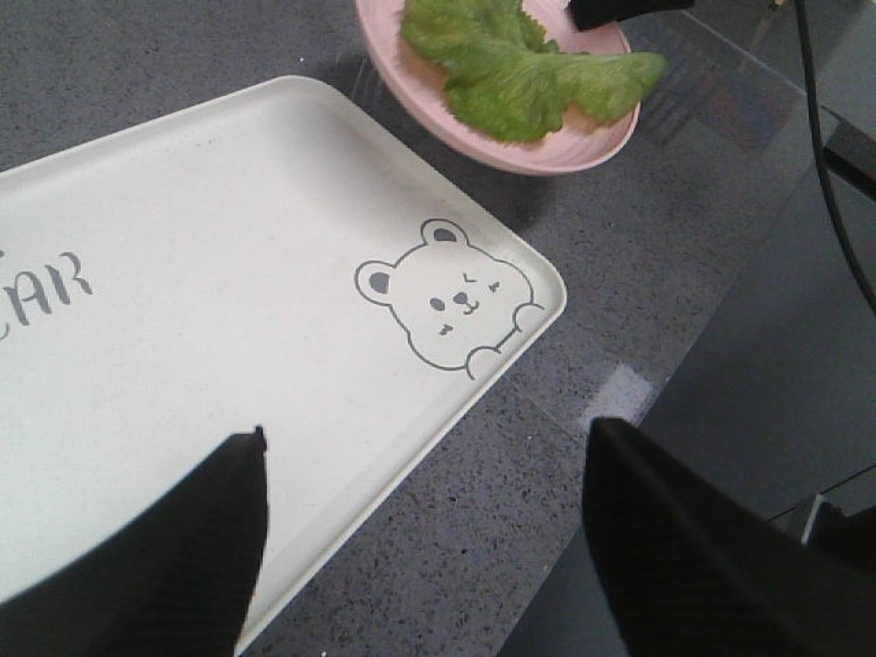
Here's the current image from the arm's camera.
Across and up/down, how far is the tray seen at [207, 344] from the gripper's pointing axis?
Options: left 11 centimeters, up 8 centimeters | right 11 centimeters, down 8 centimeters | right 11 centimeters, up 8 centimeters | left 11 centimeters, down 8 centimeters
left 11 centimeters, down 8 centimeters
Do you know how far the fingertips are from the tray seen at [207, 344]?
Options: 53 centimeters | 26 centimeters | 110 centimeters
26 centimeters
